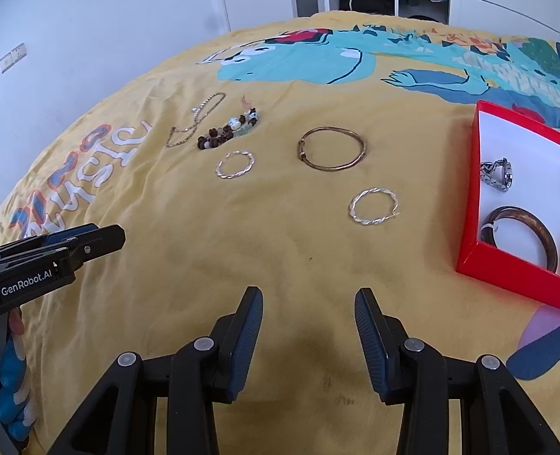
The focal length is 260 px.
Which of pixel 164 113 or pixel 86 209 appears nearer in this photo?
pixel 86 209

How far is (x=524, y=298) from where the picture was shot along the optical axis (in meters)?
0.117

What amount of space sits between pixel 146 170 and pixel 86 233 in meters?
0.162

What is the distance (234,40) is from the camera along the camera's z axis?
2.442 feet

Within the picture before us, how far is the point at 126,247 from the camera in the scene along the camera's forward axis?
0.214 meters

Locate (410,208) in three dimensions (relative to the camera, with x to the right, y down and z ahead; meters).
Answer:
(0.099, -0.015, 0.184)

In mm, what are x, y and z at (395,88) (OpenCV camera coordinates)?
(159, -198, 311)

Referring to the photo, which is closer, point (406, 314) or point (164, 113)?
point (406, 314)

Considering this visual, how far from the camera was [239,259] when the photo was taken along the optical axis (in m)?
0.185

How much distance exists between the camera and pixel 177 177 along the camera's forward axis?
0.266 m

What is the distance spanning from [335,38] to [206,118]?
1.413 ft

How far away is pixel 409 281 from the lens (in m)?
0.150

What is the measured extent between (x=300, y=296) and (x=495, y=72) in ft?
1.926

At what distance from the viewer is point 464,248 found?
5.62 inches

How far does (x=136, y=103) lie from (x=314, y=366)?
0.577 meters

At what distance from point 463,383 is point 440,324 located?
0.080 m

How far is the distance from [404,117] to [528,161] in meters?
0.156

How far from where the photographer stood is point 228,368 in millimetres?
72

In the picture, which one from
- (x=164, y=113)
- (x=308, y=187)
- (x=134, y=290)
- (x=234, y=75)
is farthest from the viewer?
(x=234, y=75)

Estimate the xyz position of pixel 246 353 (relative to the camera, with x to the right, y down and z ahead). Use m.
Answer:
(-0.013, 0.044, 0.086)

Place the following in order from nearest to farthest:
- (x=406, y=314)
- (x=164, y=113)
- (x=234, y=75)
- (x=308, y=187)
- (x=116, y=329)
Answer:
(x=406, y=314) → (x=116, y=329) → (x=308, y=187) → (x=164, y=113) → (x=234, y=75)

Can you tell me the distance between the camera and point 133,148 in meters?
0.334

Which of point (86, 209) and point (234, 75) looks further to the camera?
point (234, 75)
